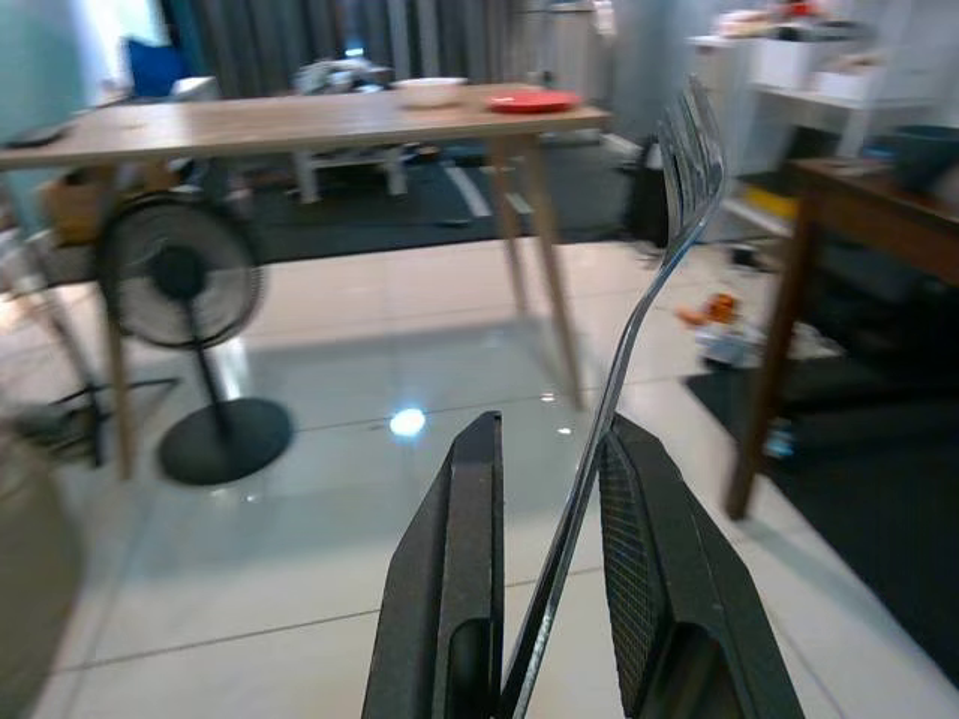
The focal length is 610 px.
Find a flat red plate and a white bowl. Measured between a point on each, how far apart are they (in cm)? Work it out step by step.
Flat red plate: at (534, 102), depth ≈ 113.1 cm
White bowl: at (430, 90), depth ≈ 121.3 cm
Gap in the image plane ≈ 20.8 cm
Depth gap = 121.3 - 113.1 = 8.2 cm
Distance = √(gap in the image plane² + depth gap²) = √(20.8² + 8.2²) = 22.4 cm
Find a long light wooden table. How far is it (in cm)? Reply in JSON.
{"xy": [268, 129], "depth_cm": 108.4}
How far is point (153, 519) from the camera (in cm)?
115.2
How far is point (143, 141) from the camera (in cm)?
101.6
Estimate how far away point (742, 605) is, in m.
0.068
